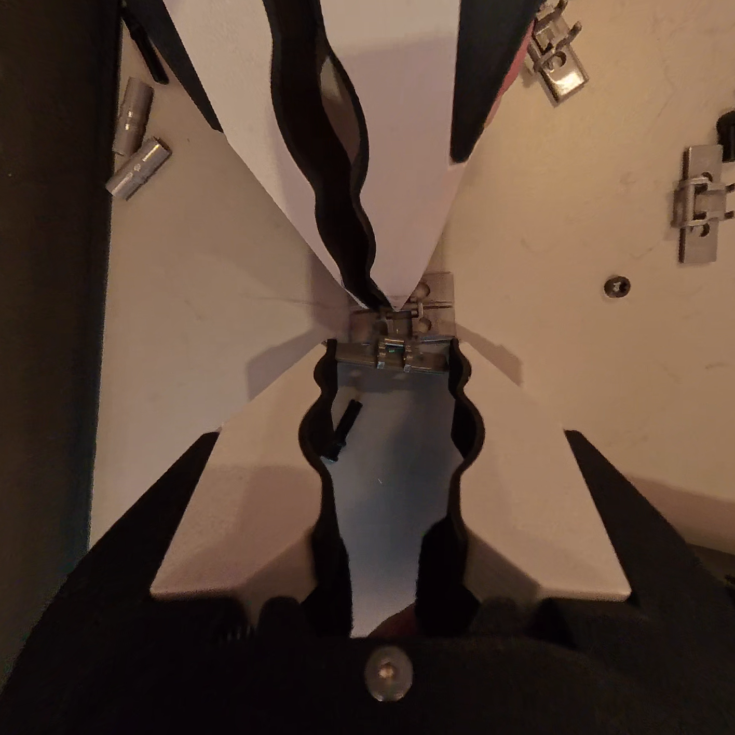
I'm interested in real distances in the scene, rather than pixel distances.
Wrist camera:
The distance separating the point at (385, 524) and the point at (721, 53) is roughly 20.1 centimetres.
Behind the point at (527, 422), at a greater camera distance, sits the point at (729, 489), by 5.6 centimetres.
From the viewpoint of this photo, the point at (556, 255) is 14.7 centimetres away.
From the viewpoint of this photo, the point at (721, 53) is 13.6 centimetres away.
